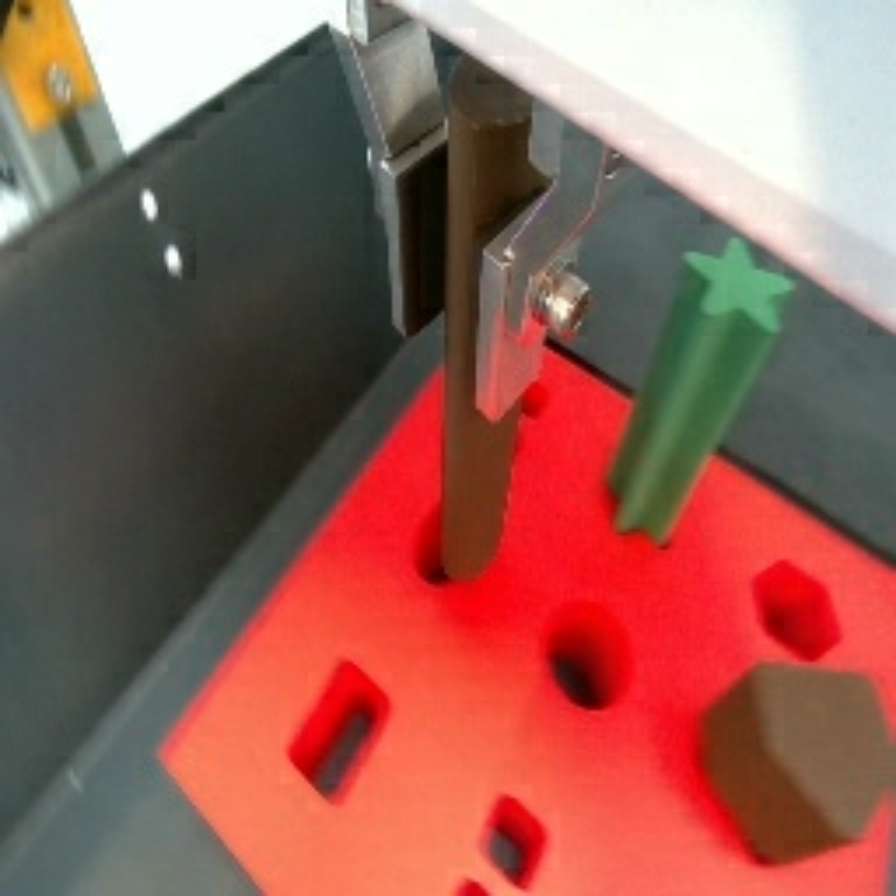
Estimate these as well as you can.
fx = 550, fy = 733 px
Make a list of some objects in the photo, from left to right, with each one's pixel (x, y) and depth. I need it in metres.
1. red board with holes: [379, 726]; 0.243 m
2. green star-shaped peg: [733, 278]; 0.179 m
3. brown hexagonal peg: [803, 757]; 0.159 m

